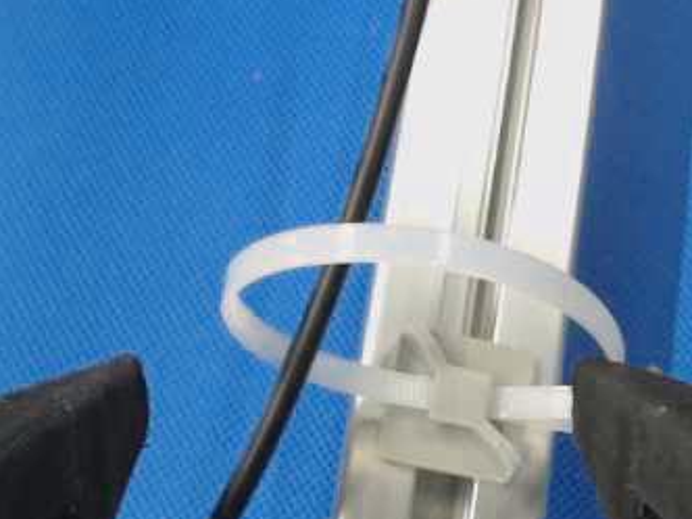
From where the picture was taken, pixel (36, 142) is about 23 centimetres away.
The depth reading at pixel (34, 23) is 24 centimetres.
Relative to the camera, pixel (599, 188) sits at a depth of 23 centimetres.
